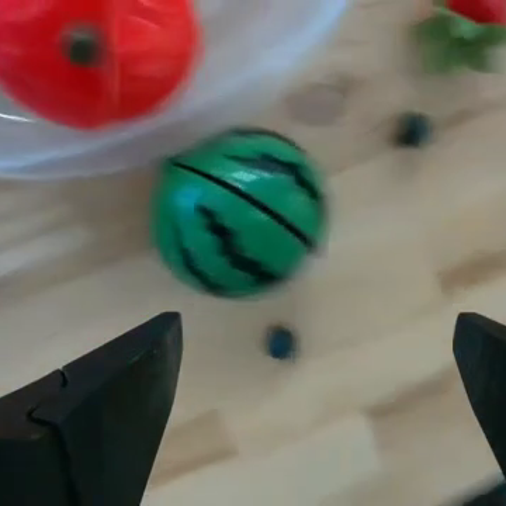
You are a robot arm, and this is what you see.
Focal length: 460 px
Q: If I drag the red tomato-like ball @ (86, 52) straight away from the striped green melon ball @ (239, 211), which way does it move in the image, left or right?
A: left
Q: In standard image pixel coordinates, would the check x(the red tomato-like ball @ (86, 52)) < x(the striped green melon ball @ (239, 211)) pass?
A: yes
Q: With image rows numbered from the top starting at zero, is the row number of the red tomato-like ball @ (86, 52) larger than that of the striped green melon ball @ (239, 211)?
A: no
